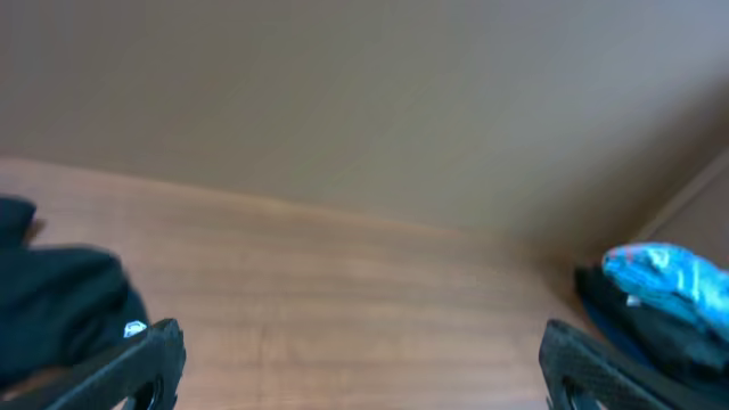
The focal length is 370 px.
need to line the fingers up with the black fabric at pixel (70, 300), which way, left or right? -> Left
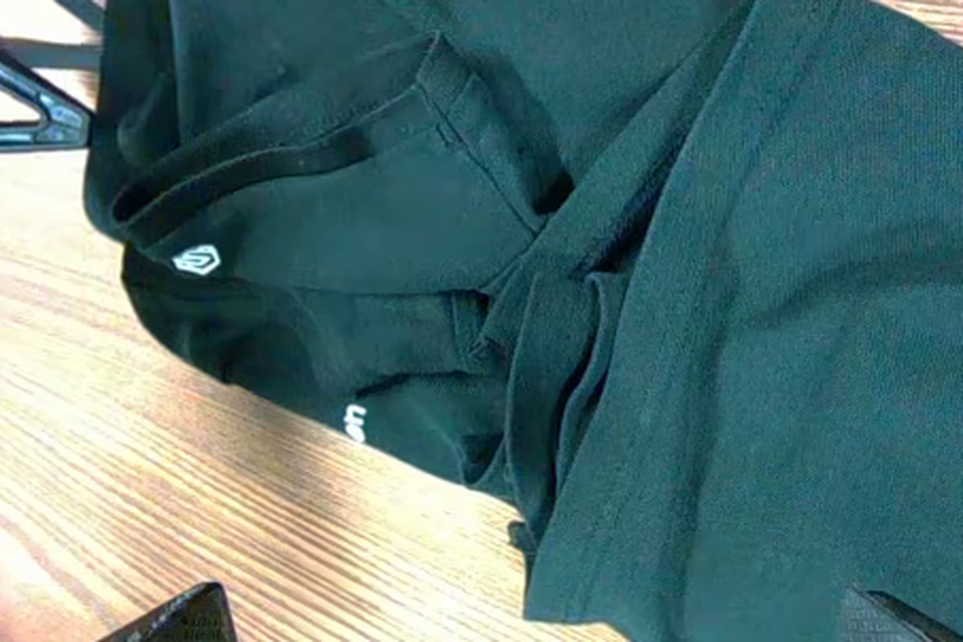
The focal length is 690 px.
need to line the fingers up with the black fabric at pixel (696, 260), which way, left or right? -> Right
